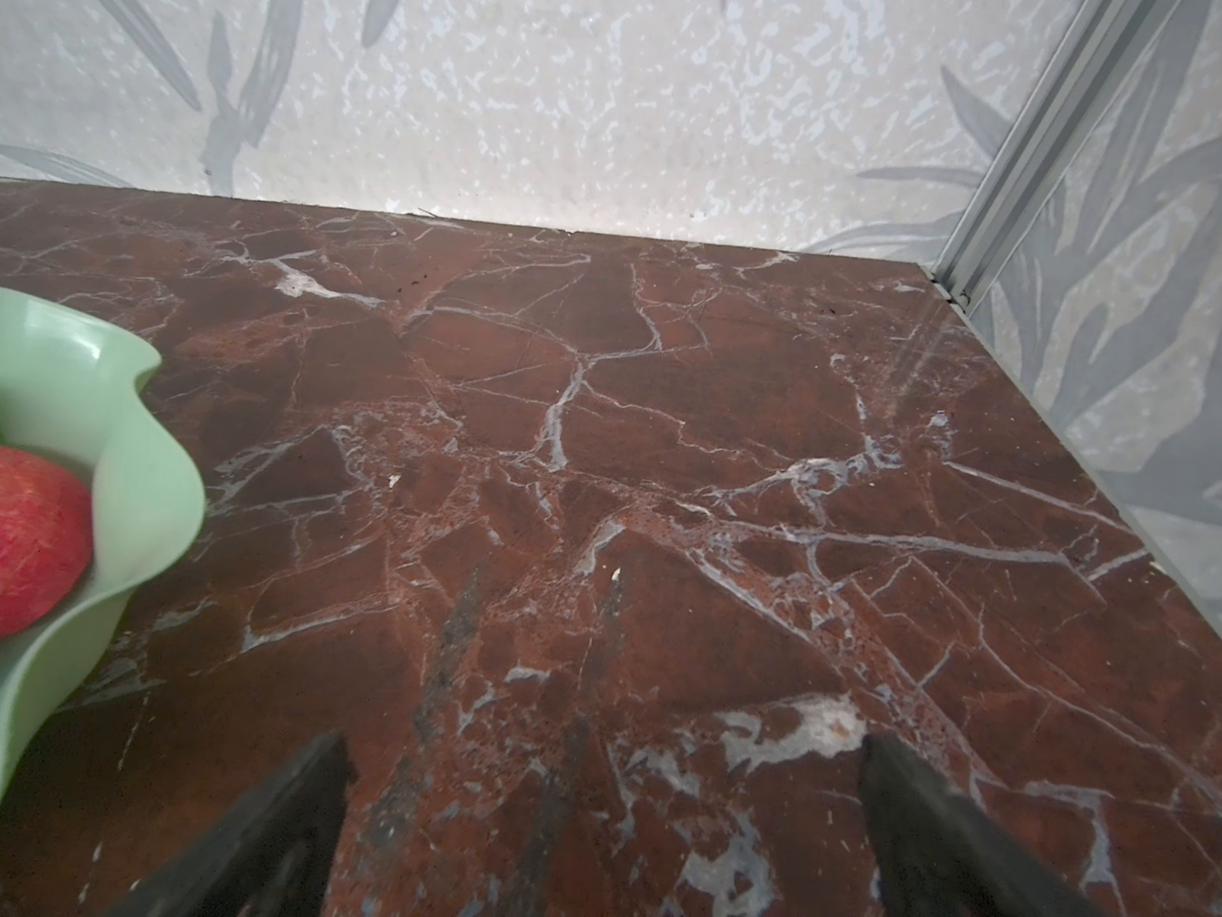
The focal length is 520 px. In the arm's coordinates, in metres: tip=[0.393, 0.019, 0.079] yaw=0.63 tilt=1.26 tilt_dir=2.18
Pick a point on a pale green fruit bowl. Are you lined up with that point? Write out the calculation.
Pale green fruit bowl: at (46, 371)
Where the gripper would land if lowered vertically: (569, 847)
Gap right in the image ≈ -0.179 m
Gap up in the image ≈ 0.111 m
Image right, in the arm's axes = (cos(yaw), sin(yaw)) = (cos(0.63), sin(0.63)) = (0.808, 0.589)
Image up, in the arm's axes = (-sin(yaw), cos(yaw)) = (-0.589, 0.808)
Move = gap right × image right + gap up × image up = -0.179 × (0.808, 0.589) + 0.111 × (-0.589, 0.808) = (-0.210, -0.016) m
New position = tip + move = (0.393, 0.019) + (-0.210, -0.016) = (0.183, 0.003) m
Distance to move = √((-0.210)² + (-0.016)²) = 0.211 m
Lined up (within 0.02 m)? 0.211 ≥ 0.02, so no
